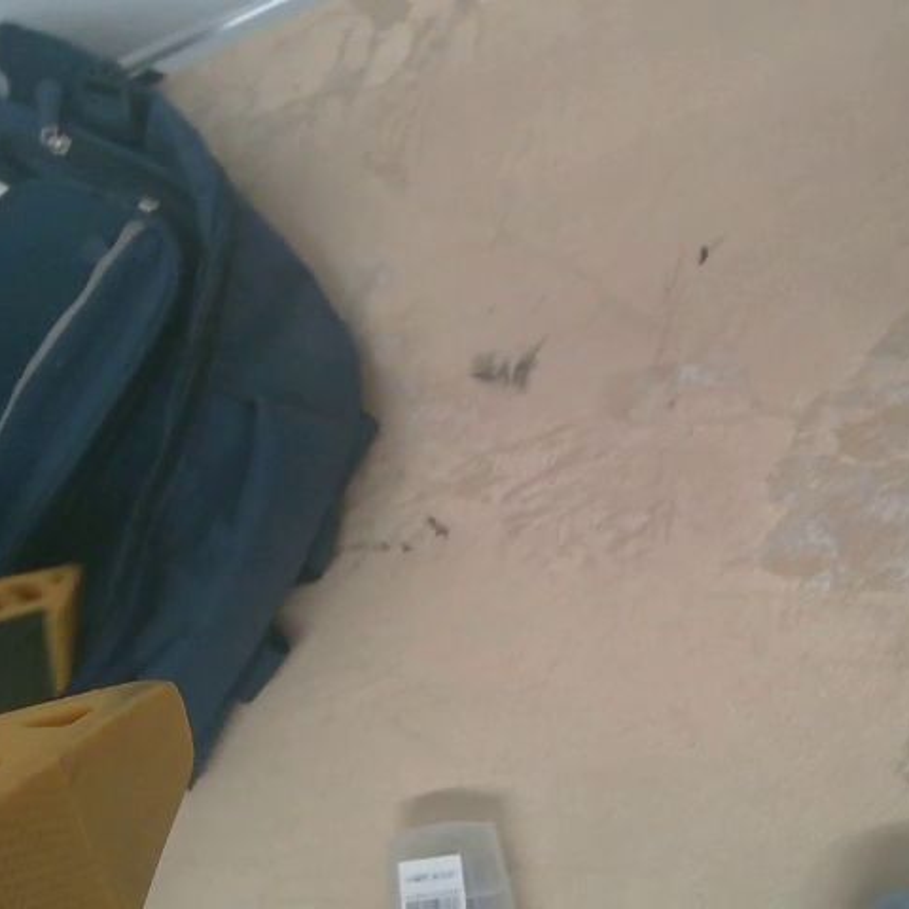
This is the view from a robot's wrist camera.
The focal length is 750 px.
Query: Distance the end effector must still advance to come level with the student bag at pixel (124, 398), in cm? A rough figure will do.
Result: Approximately 21 cm
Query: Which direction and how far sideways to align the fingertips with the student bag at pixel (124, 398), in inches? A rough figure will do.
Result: Left: 7 in
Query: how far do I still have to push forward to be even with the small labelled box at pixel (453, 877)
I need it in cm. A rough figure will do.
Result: Approximately 9 cm
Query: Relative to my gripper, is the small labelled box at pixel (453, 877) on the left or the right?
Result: Left
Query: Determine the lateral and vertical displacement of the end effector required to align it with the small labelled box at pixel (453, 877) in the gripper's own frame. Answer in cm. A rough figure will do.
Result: Left: 4 cm; down: 17 cm
